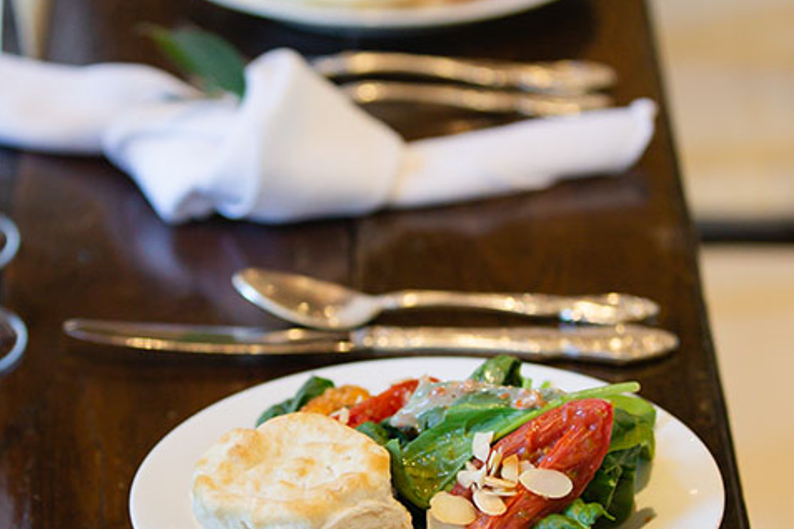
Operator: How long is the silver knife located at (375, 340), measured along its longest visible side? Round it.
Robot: 23 centimeters
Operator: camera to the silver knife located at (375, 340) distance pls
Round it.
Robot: 112 centimeters
